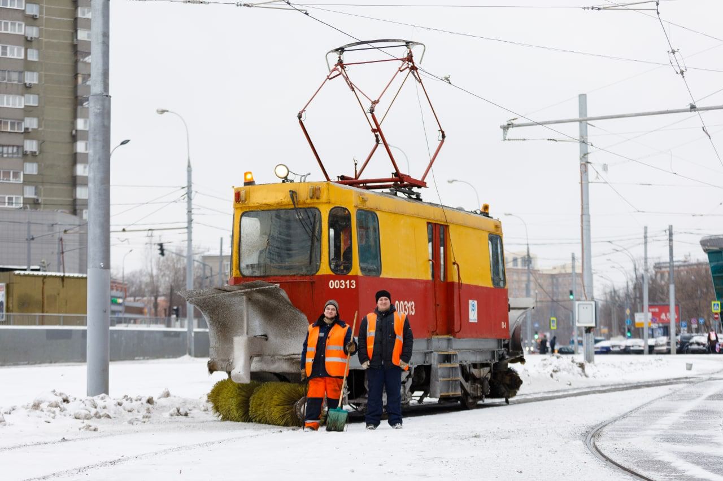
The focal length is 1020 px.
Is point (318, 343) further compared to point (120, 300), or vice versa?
point (120, 300)

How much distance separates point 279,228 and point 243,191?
2.87 ft

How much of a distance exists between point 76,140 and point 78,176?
2828 millimetres

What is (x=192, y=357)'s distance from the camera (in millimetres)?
41719

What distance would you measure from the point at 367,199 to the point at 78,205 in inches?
2699

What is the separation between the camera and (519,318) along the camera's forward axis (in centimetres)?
2028

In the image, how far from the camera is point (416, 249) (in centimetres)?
1598

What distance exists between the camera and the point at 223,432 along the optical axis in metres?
12.6

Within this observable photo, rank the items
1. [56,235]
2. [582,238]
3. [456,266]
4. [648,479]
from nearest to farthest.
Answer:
[648,479]
[456,266]
[582,238]
[56,235]

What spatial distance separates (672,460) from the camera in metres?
10.0

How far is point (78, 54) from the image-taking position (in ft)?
257

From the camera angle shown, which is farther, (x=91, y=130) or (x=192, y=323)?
(x=192, y=323)

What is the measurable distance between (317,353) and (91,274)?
12.9ft

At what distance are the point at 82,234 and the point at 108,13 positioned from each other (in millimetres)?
60807

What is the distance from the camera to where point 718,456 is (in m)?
10.3

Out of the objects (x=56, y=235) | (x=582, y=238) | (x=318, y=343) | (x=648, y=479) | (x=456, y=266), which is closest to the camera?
(x=648, y=479)

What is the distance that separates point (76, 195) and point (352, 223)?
6906cm

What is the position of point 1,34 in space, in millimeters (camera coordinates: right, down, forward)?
(-27056, -15515, 76875)

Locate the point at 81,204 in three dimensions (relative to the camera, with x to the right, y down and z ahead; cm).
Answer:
(-2183, -282, 7969)

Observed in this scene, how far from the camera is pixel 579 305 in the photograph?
29.8 meters

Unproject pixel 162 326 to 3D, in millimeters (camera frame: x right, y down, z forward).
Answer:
(-9332, 4050, 47875)

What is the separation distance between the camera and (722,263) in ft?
67.5

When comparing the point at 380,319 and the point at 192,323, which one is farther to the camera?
the point at 192,323
